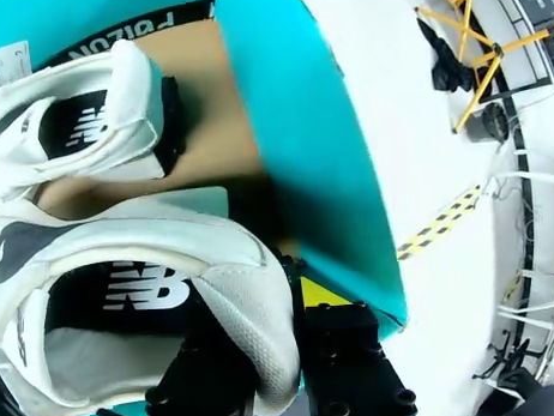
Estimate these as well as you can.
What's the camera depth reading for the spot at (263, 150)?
22.3 cm
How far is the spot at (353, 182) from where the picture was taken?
11.1 cm
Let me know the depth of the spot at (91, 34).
14.5 cm
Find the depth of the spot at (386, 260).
10.8 cm
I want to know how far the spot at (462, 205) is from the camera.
135.6 cm
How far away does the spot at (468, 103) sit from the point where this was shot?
136.2 cm
